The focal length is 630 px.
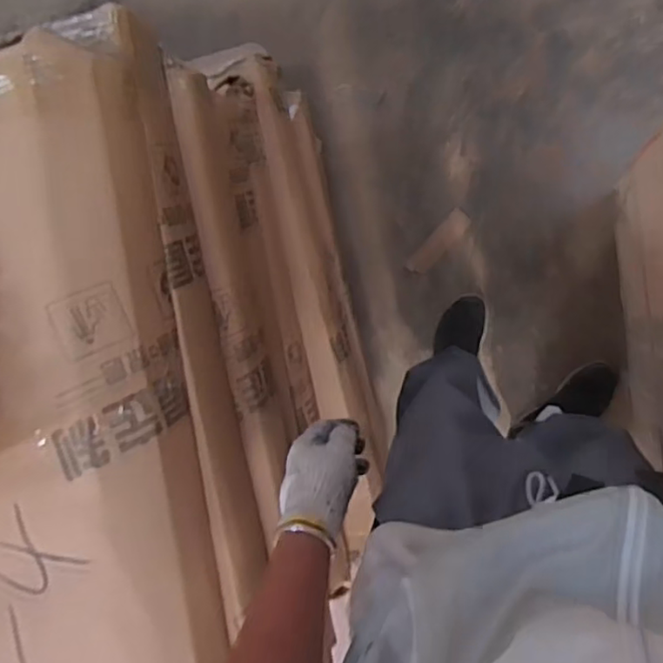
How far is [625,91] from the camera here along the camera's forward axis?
1199 millimetres

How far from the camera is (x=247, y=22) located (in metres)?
1.373

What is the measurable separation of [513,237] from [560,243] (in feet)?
0.327

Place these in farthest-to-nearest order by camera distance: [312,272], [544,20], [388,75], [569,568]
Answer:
[388,75]
[544,20]
[312,272]
[569,568]

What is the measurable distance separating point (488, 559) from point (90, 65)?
1.818 feet

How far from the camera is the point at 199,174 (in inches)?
30.05

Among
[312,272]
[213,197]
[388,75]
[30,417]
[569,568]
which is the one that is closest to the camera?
[569,568]

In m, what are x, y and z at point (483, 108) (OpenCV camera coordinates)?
(0.333, -0.487, 1.262)

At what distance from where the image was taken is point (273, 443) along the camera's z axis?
0.792 m

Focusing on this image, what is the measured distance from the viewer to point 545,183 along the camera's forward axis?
1.241 metres

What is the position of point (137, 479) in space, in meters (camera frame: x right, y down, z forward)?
(-0.162, 0.123, 0.618)

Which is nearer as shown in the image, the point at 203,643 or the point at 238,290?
the point at 203,643

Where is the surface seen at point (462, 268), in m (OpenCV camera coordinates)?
(0.291, -0.143, 1.311)

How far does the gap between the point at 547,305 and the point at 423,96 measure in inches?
20.62

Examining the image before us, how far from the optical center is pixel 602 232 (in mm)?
1201

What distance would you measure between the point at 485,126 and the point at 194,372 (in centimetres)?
89.0

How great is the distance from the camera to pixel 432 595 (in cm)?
42.7

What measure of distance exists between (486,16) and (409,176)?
1.243 ft

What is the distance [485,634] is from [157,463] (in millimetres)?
341

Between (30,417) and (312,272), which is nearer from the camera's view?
(30,417)

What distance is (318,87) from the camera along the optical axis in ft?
4.357

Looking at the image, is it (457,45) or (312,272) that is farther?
(457,45)

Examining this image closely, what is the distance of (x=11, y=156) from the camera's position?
24.01 inches
